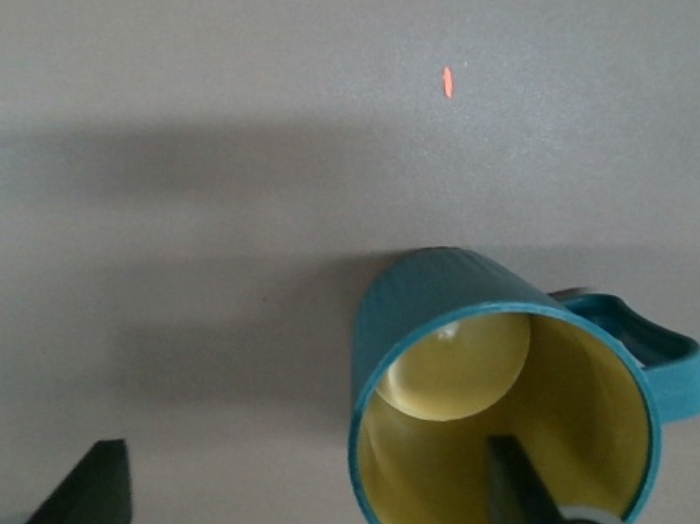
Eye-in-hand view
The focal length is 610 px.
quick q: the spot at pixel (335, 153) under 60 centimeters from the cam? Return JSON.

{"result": true}

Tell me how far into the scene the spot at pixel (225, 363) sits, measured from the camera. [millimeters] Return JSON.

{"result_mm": 259}

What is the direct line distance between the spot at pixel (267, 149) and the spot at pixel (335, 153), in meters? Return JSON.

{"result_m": 0.027}

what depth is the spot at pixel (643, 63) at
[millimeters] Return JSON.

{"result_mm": 236}

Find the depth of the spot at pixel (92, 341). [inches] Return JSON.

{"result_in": 10.1}

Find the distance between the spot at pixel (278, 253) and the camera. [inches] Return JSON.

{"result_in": 9.8}

